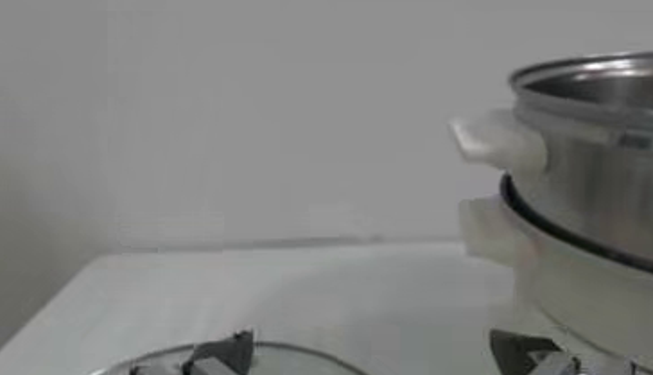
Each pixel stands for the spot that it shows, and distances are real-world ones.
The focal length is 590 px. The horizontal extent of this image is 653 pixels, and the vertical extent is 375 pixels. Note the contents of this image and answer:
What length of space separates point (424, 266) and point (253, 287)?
0.179 m

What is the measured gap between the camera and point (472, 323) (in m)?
0.509

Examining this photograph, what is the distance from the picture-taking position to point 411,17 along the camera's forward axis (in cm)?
61.3

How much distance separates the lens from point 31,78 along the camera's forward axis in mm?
656

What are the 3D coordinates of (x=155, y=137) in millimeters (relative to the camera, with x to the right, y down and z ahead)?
(-192, -56, 668)

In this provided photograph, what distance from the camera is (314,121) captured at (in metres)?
0.652

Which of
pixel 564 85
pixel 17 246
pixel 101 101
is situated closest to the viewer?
pixel 564 85

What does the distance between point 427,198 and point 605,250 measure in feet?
1.279

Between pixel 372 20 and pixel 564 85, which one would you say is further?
pixel 372 20

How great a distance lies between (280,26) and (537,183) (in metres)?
0.382

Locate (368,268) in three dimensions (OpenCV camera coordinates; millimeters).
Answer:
(45, 85, 622)

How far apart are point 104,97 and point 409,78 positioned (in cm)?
33.5

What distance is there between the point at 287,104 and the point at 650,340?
1.488 feet

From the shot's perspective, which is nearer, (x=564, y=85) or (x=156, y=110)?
(x=564, y=85)

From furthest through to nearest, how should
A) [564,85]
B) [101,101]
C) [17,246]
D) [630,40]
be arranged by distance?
[17,246] > [101,101] > [630,40] > [564,85]

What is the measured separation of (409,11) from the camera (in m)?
0.612

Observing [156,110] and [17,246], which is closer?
[156,110]

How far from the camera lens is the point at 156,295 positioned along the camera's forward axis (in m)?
0.591

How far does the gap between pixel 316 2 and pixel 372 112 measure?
0.420 ft

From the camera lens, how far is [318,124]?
25.72 inches

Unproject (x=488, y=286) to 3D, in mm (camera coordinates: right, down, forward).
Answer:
(159, 97, 571)

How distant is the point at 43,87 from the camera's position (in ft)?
2.160

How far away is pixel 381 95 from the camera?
64.0 cm
